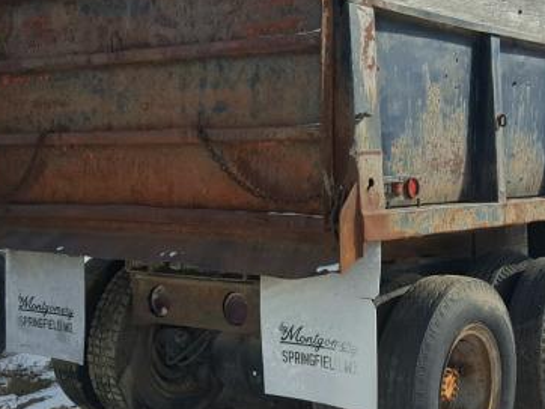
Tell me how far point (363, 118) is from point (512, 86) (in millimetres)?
1517

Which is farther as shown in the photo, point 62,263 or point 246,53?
point 62,263

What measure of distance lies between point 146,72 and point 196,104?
1.12 feet

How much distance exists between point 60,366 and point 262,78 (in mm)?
2278

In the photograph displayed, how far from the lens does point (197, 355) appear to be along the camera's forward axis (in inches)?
217

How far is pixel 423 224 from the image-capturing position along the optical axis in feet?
13.6

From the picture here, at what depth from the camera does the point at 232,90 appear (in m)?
4.16

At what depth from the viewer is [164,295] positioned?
191 inches

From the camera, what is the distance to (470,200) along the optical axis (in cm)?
470

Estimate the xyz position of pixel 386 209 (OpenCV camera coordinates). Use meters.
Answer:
(0.48, 0.02, 3.91)

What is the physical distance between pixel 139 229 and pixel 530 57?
236cm

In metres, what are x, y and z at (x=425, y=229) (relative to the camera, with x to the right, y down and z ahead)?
(0.68, 0.11, 4.15)

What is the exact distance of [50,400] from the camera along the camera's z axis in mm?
6192

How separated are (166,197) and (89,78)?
0.75 metres

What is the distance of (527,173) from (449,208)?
1.08 meters

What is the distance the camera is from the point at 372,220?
3791 mm

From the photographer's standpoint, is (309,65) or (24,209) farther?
(24,209)

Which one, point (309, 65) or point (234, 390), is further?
point (234, 390)

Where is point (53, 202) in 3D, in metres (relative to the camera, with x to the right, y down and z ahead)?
(-1.14, -0.01, 4.94)

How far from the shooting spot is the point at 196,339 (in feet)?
18.0

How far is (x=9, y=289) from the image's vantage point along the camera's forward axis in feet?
17.1
